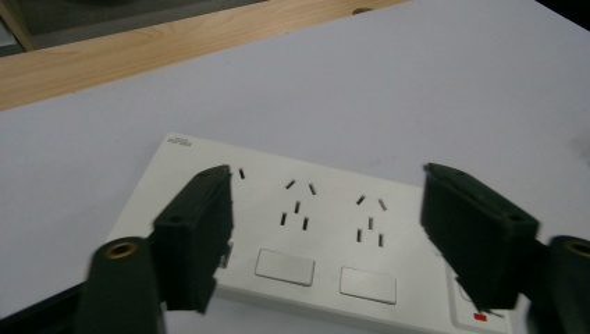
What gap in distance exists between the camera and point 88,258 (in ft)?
0.556

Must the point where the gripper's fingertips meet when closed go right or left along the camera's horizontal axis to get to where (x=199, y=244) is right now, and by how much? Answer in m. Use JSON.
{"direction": "left", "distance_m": 0.033}

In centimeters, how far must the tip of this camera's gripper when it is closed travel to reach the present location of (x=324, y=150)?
12.4

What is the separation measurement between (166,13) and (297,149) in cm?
141.8

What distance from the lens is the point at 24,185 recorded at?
0.618ft

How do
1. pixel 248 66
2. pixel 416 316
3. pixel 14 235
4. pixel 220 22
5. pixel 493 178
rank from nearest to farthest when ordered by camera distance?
pixel 416 316 → pixel 14 235 → pixel 493 178 → pixel 248 66 → pixel 220 22

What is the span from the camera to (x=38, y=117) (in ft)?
0.716

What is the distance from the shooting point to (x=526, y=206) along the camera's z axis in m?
0.230

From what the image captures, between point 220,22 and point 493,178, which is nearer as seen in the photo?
point 493,178

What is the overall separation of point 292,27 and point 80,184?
0.279 meters

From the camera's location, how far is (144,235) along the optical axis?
6.11 inches

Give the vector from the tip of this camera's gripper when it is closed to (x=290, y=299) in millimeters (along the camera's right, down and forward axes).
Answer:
(-12, 58, 35)

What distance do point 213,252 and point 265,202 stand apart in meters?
0.093

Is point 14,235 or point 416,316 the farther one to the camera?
point 14,235

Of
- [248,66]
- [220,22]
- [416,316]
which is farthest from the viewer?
[220,22]

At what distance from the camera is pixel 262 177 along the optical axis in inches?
7.26

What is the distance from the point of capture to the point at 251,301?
0.524 ft

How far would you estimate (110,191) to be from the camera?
194 mm

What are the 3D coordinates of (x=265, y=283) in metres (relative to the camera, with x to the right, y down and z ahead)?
(-0.015, 0.058, 0.151)

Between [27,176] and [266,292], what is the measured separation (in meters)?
0.173

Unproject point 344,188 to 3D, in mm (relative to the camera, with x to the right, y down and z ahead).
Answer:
(30, 13, 188)

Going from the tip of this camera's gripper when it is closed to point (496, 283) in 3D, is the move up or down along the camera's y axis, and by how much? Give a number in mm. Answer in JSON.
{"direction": "down", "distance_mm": 20}

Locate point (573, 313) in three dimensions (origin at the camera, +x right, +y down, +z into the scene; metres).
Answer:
(0.048, 0.025, 0.052)

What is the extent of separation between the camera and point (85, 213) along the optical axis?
18.3 centimetres

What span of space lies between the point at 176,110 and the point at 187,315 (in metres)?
0.151

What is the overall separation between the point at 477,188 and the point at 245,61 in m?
0.245

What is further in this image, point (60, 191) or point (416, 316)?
point (60, 191)
